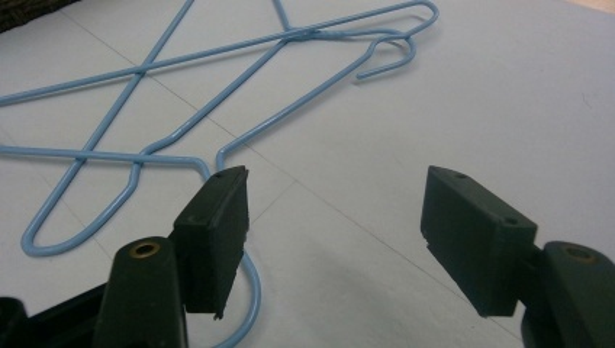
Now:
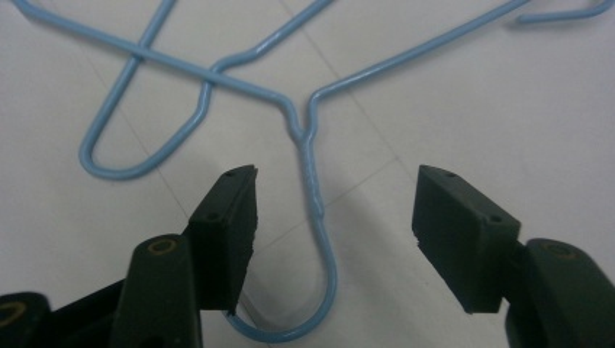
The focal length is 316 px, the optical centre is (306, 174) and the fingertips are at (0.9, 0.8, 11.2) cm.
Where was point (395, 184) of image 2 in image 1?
[300, 200]
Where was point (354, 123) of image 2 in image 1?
[256, 165]
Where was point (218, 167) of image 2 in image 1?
[148, 224]
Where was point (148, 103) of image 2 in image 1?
[88, 190]
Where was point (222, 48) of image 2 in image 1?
[148, 141]
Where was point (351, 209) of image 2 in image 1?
[267, 226]
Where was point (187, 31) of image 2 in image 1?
[121, 136]
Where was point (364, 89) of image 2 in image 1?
[259, 142]
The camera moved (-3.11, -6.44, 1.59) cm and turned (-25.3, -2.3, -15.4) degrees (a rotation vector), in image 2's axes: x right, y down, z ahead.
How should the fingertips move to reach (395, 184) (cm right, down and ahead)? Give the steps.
In image 1: (300, 200)
Lens distortion: small
With the camera's turn undone = (300, 200) rotated by (25.3, 2.3, 15.4) degrees = (325, 56)
Shift in y = 56 − 184 = -128 px
Pixels from centre = 56 − 174 = -118 px
Depth = (focal length × move down − pixels from centre × move ahead) ÷ shift = (316 × (-6.44) − (-118) × 1.59) ÷ (-128) = (-2035.04 − (-187.62)) ÷ (-128) = -1847.42 ÷ (-128) = 14.4 cm
Right of the camera = (x − centre x) × depth ÷ focal length = (395 − 306) × 14.4 ÷ 316 = 4.1 cm
Down from the camera = (y − centre y) × depth ÷ focal length = (184 − 174) × 14.4 ÷ 316 = 0.5 cm
Offset = (right, down, depth) − fingertips = (4.1, 0.5, 14.4) − (0.9, 0.8, 11.2) = (3.2, -0.3, 3.2) cm
Is that point where the fingertips would close? no
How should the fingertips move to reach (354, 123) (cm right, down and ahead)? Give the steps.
In image 1: (256, 165)
Lens distortion: small
With the camera's turn undone = (256, 165) rotated by (25.3, 2.3, 15.4) degrees = (289, 2)
Shift in y = 2 − 123 = -121 px
Pixels from centre = 2 − 174 = -172 px
Depth = (focal length × move down − pixels from centre × move ahead) ÷ shift = (316 × (-6.44) − (-172) × 1.59) ÷ (-121) = (-2035.04 − (-273.48)) ÷ (-121) = -1761.56 ÷ (-121) = 14.6 cm
Right of the camera = (x − centre x) × depth ÷ focal length = (354 − 306) × 14.6 ÷ 316 = 2.2 cm
Down from the camera = (y − centre y) × depth ÷ focal length = (123 − 174) × 14.6 ÷ 316 = -2.4 cm
Offset = (right, down, depth) − fingertips = (2.2, -2.4, 14.6) − (0.9, 0.8, 11.2) = (1.3, -3.2, 3.4) cm
Is that point where the fingertips would close? no
